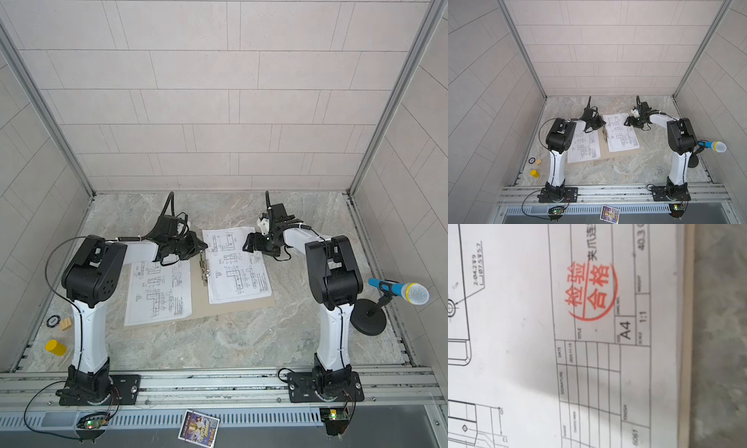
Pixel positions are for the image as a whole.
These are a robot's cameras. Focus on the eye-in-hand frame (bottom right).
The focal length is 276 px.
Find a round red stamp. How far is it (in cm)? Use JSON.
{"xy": [593, 292], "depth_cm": 10.5}
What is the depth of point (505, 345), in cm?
12.8
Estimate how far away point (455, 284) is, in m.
0.139
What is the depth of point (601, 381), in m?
0.108
